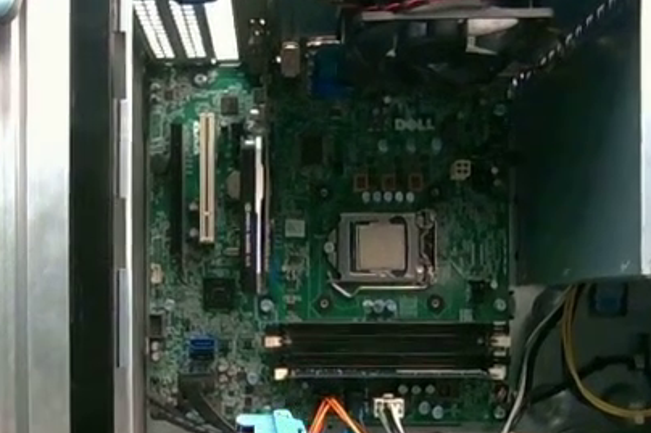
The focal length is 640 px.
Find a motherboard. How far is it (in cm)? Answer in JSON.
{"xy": [331, 219], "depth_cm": 43.2}
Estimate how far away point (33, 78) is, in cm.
45.5
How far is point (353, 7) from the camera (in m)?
0.294
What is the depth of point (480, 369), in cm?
41.7
